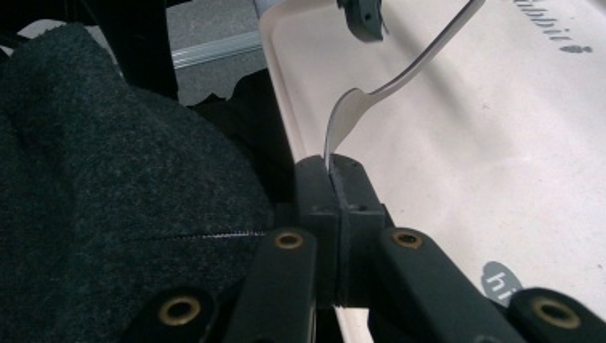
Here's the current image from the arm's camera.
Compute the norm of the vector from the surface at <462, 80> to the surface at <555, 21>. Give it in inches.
Roughly 3.9 in in a straight line.

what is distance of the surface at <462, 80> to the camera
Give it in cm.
Depth: 24.6 cm.

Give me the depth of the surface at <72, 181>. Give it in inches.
That's 7.3 in.

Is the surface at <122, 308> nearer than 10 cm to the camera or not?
No

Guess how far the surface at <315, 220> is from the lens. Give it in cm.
I'd estimate 8.1 cm.

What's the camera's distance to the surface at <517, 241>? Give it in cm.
It's about 18.7 cm away.

